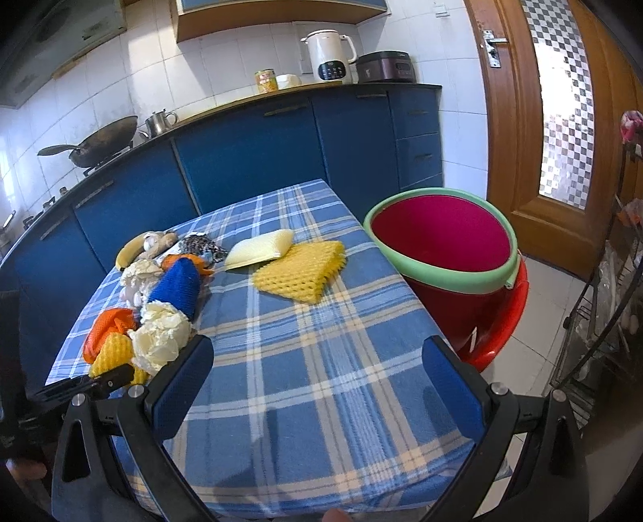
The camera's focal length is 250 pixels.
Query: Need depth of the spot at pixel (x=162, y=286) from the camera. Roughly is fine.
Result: Somewhere near 23 centimetres.
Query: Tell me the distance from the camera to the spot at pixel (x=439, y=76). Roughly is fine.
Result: 89 centimetres, roughly.
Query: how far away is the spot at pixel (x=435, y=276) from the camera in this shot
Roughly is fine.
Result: Approximately 25 centimetres.
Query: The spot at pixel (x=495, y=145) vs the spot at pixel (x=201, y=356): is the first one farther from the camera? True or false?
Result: true
